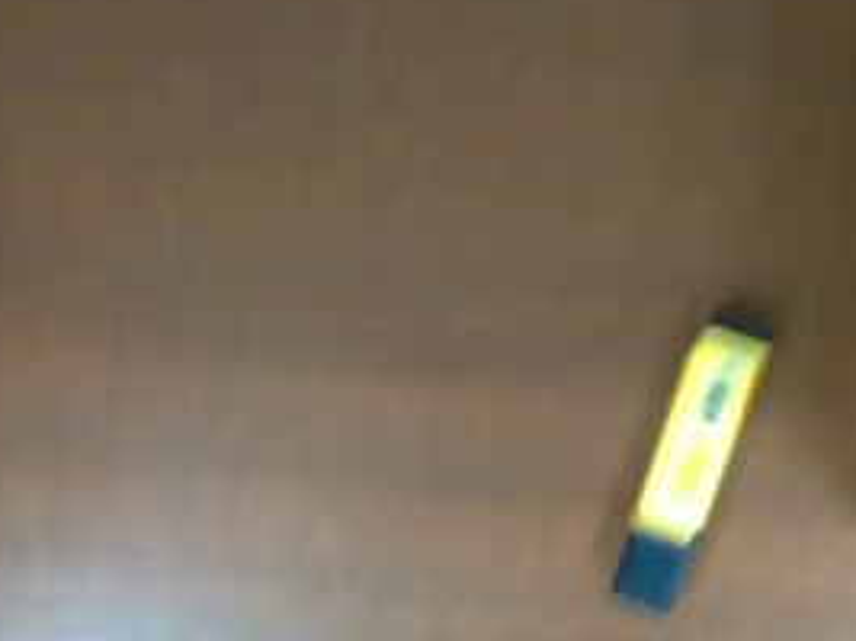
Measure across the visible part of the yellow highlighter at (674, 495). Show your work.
Actual size ≈ 11.5 cm
Edges: (635, 601), (742, 316)
Size in the image = √((742 − 635)² + (601 − 316)²) = 304 px
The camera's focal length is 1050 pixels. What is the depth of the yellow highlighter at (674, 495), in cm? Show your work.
Depth = focal length × actual size ÷ size in the image = 1050 × 11.5 ÷ 304 = 39.7 cm
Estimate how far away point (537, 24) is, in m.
0.40
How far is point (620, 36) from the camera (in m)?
0.39
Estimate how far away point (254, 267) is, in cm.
41.4
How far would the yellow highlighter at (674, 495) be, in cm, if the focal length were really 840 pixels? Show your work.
Depth = focal length × actual size ÷ size in the image = 840 × 11.5 ÷ 304 = 31.8 cm
